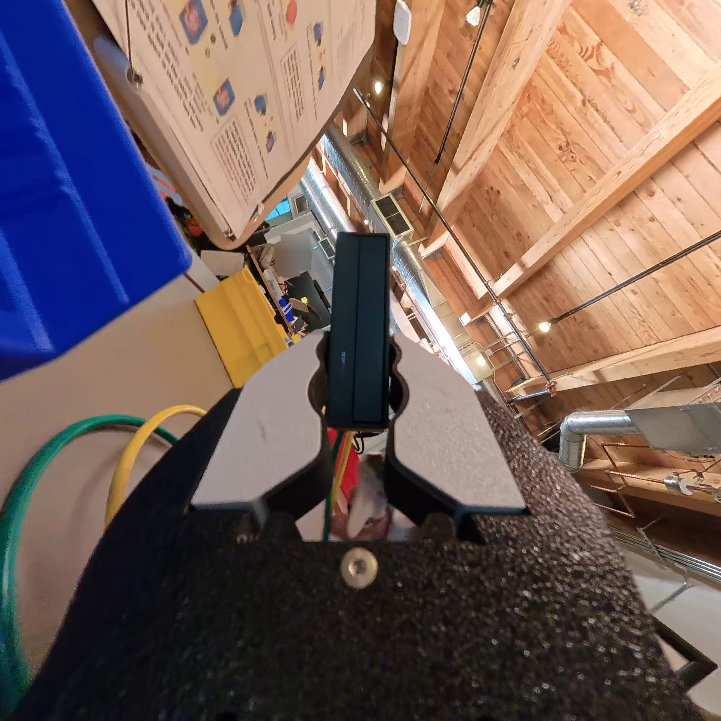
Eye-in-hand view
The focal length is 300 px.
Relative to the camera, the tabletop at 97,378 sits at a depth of 0.6 feet.
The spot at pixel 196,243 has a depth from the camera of 15.0 feet.
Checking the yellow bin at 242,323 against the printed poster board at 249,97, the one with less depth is the printed poster board.
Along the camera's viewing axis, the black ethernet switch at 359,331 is 0.4 feet out.
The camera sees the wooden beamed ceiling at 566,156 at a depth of 8.2 feet.
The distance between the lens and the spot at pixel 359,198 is 14.9 feet.
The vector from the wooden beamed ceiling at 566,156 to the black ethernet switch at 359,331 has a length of 11.0 feet.
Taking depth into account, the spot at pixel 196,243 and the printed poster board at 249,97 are 16.6 feet apart.
